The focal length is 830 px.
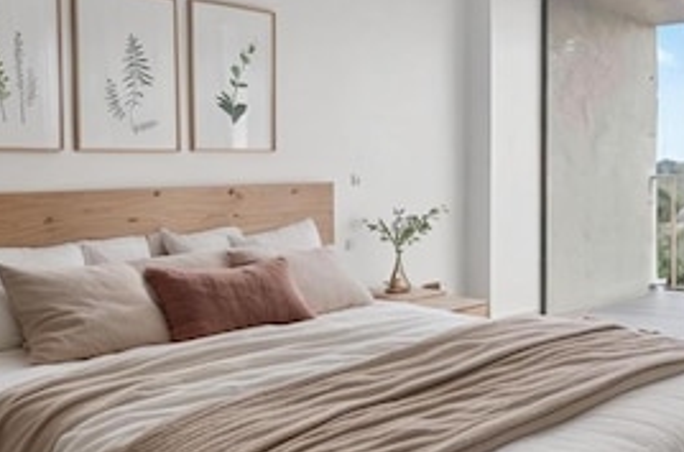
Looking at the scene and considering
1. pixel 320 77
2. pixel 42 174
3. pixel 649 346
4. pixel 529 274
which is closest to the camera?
pixel 649 346

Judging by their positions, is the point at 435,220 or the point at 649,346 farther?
the point at 435,220

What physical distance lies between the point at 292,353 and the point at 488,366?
0.67 meters

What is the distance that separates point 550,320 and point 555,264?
8.97ft

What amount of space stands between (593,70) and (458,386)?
385 cm

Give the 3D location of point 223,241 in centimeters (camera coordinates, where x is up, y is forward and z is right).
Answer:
(-6, 389, -50)

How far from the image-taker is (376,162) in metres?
4.91

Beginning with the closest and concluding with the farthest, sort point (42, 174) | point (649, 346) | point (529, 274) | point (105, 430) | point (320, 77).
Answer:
point (105, 430) < point (649, 346) < point (42, 174) < point (320, 77) < point (529, 274)

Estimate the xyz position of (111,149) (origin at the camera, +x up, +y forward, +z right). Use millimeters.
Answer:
(341, 3826, -959)

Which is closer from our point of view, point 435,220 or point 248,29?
point 248,29

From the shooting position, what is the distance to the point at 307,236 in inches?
165

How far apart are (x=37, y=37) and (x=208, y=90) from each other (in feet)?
2.62

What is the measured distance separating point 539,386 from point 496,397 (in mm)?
138

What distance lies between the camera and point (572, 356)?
2.59 metres

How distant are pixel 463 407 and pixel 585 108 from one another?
395 centimetres

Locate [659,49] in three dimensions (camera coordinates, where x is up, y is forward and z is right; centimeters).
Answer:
(117, 514, 210)

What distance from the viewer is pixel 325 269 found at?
12.3ft

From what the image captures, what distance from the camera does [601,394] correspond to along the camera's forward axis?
222cm

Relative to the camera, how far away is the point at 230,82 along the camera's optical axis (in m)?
4.21

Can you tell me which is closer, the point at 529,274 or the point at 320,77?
the point at 320,77

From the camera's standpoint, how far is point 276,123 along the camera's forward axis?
4.42 m

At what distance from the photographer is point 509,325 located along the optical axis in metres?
2.98

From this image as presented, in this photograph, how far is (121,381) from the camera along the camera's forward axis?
8.34 feet
